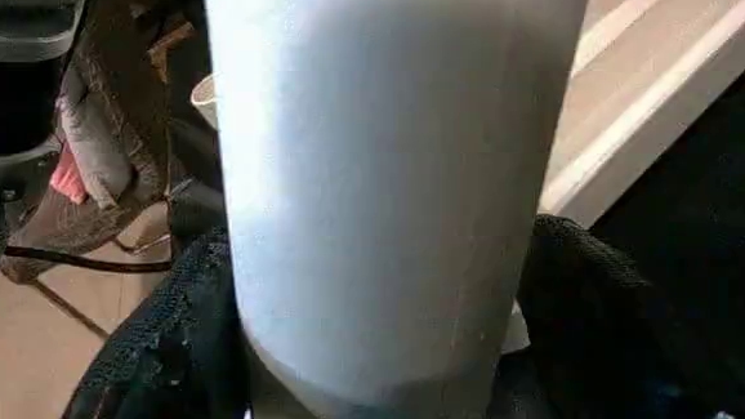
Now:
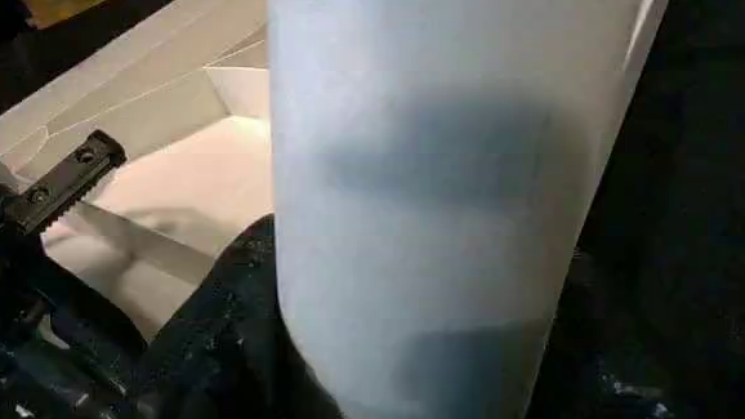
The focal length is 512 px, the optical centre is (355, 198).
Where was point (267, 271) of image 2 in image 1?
on the gripper
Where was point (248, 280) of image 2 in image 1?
on the gripper
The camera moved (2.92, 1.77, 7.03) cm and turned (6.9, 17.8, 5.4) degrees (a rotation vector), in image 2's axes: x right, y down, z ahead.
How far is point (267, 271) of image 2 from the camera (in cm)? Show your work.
Same point in image 1: it moves with the camera, so can't triangulate
Estimated depth ≈ 8.1 cm
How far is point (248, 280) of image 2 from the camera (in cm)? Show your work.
Same point in image 1: it moves with the camera, so can't triangulate
Estimated depth ≈ 7.8 cm
